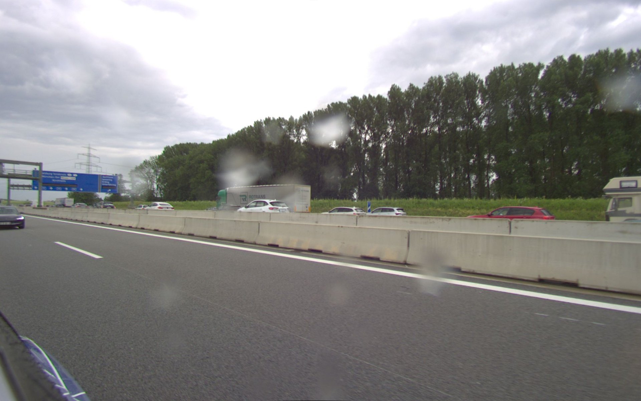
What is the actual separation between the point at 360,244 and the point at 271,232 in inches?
151

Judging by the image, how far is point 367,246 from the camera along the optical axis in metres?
8.92

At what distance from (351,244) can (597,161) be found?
97056 mm

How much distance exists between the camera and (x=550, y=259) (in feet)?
20.2

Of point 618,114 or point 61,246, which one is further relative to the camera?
point 618,114

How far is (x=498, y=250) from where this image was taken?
6791 millimetres

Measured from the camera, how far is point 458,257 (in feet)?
23.7

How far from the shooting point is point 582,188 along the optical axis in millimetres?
75178

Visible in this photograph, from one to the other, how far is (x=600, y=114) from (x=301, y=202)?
3243 inches

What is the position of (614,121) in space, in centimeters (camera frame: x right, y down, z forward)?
(6562, -1651, 7306)

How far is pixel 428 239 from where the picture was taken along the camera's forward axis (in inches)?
306

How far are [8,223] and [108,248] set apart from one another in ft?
58.0

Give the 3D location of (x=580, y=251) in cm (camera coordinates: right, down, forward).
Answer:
(467, 90, 587)

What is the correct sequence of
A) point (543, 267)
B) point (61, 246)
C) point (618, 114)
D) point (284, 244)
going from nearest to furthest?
point (543, 267) < point (284, 244) < point (61, 246) < point (618, 114)

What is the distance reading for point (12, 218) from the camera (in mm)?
22568

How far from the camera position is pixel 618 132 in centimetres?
7155

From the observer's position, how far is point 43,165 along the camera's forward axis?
58.8m

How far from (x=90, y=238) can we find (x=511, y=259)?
16322mm

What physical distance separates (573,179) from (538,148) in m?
11.0

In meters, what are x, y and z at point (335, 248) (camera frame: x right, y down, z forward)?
(0.57, 1.37, 9.57)

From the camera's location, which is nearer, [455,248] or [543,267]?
[543,267]

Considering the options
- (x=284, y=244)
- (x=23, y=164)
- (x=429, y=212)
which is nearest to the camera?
(x=284, y=244)

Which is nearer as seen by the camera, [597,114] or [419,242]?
[419,242]
